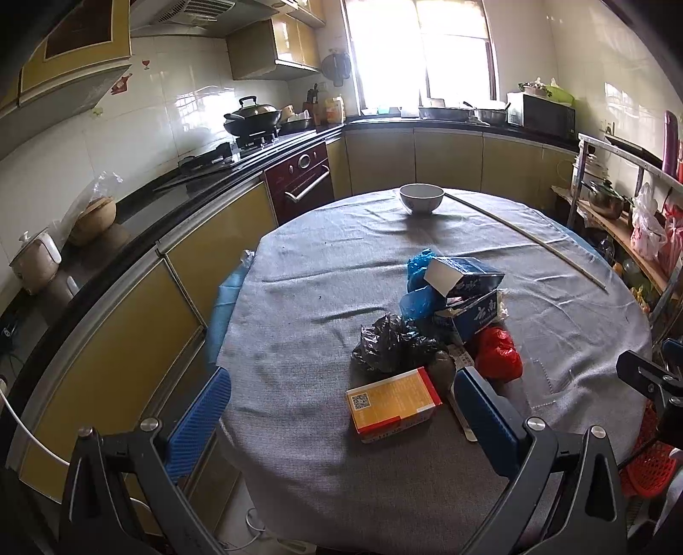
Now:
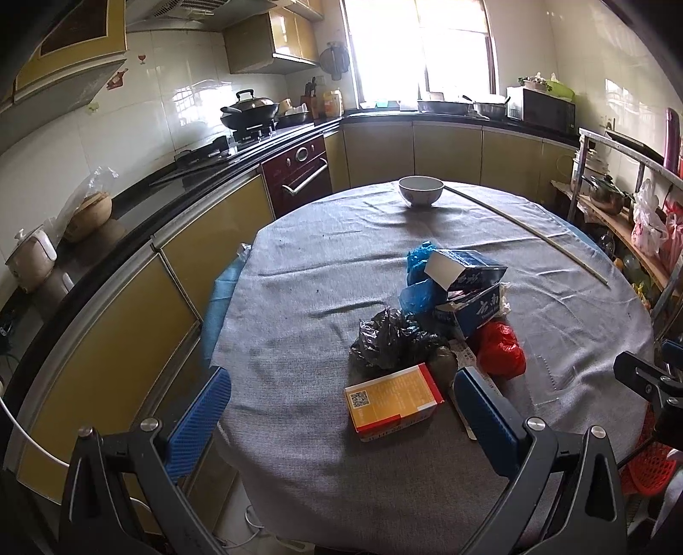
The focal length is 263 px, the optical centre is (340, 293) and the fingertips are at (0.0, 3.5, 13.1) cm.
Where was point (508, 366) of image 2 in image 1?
[505, 370]
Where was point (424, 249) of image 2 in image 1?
[424, 256]
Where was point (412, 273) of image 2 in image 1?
[412, 280]
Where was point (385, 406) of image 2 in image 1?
[385, 408]
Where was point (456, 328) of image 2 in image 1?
[455, 334]
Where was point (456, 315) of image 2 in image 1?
[454, 321]
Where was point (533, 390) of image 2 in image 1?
[530, 393]
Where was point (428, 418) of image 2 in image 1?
[427, 419]
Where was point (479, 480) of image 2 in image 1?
[478, 481]
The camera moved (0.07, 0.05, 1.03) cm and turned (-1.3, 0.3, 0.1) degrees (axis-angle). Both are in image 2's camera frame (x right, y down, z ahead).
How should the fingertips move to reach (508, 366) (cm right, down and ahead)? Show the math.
In image 1: (505, 370)
Lens distortion: too large to triangulate
Depth by eye ≈ 22.6 cm
Right of the camera ≈ 17.5 cm
Down from the camera ≈ 7.7 cm
Offset = (right, down, depth) - fingertips = (17.5, 7.7, 22.6) - (0.0, 3.5, 13.1) = (17.5, 4.2, 9.5) cm
Between the fingers? no
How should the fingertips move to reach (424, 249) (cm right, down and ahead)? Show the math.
In image 1: (424, 256)
Lens distortion: small
Corrected for the turn = (424, 256) rotated by (1.3, -0.3, -0.1) degrees = (423, 250)
Disparity in x = 423 - 424 = -1 px, too small to triangulate
Depth by eye ≈ 35.2 cm
Right of the camera ≈ 11.7 cm
Down from the camera ≈ -6.2 cm
Offset = (right, down, depth) - fingertips = (11.7, -6.2, 35.2) - (0.0, 3.5, 13.1) = (11.7, -9.7, 22.1) cm
Between the fingers? no
